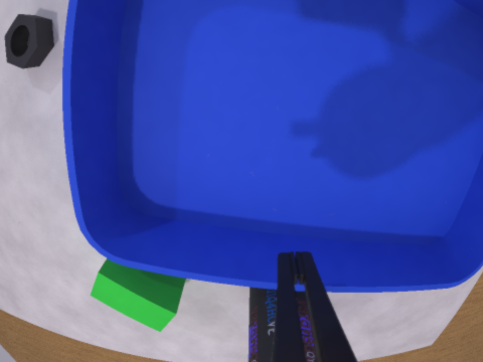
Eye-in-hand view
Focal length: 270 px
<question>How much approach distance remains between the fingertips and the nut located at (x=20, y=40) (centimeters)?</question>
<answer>7.8 cm along the approach axis.</answer>
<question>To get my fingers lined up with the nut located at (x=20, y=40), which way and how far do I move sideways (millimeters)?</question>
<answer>Something like 200 mm left.</answer>
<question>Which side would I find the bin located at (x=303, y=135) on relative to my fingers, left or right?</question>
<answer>Pretty sure it's right.</answer>
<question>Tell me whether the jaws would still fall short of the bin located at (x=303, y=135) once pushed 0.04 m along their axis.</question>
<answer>yes</answer>
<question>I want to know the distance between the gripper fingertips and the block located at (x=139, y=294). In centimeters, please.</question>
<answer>12.7 cm away.</answer>
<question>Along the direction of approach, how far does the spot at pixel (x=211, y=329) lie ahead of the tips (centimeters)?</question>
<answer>About 9.0 cm.</answer>
